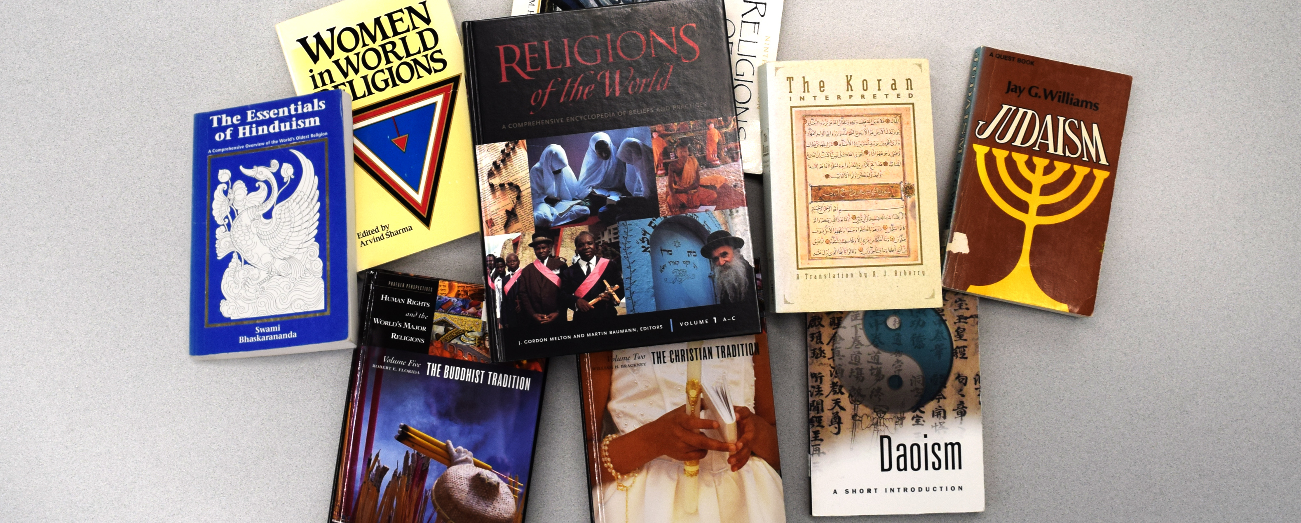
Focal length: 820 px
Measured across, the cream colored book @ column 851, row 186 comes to 13.6 centimetres.
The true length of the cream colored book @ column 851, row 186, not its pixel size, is 20.2 centimetres.
